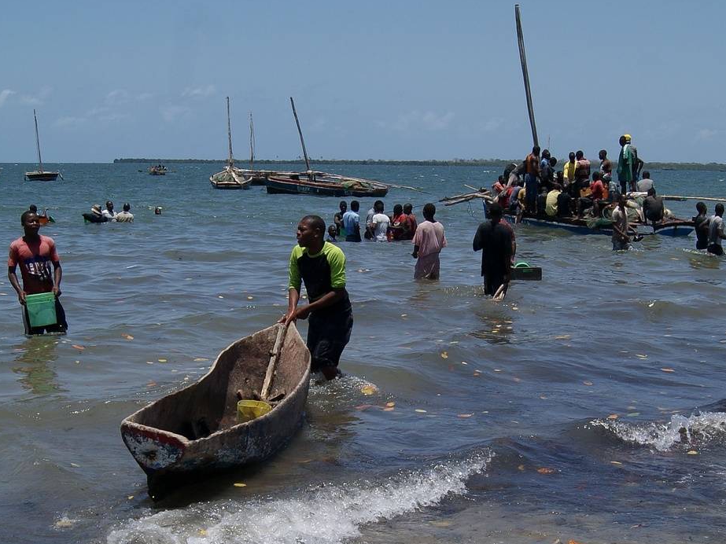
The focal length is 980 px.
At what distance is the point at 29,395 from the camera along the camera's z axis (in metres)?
9.83

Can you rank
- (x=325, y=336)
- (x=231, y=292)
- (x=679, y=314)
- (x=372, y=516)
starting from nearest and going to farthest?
(x=372, y=516)
(x=325, y=336)
(x=679, y=314)
(x=231, y=292)

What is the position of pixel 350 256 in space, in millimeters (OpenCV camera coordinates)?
(-312, -383, 24948)

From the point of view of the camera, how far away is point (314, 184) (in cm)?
6192

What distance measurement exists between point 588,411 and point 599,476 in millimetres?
2120

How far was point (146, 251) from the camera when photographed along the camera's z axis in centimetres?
2800

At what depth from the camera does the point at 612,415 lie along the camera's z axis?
9.08 meters

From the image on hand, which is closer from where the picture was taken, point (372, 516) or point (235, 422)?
point (372, 516)

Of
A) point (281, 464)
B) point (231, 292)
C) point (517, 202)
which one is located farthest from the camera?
point (517, 202)

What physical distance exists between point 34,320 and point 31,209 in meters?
1.86

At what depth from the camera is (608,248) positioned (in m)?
26.2

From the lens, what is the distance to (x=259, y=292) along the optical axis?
1839 cm

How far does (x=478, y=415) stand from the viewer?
9.23 metres

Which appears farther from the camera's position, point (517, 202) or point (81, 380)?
point (517, 202)

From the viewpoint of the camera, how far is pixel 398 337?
13206 millimetres

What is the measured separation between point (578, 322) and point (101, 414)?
7.92m

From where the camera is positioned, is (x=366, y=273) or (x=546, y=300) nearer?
(x=546, y=300)

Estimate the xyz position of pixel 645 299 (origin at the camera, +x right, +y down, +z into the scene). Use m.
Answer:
(5.01, 0.48, 17.16)

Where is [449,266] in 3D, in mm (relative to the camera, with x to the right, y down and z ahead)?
(2092, -117, 23508)

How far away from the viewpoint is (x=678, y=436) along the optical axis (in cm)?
828

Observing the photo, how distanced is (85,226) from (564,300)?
26.9m

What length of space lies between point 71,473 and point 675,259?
19.6 metres

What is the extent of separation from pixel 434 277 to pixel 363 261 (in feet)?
17.1
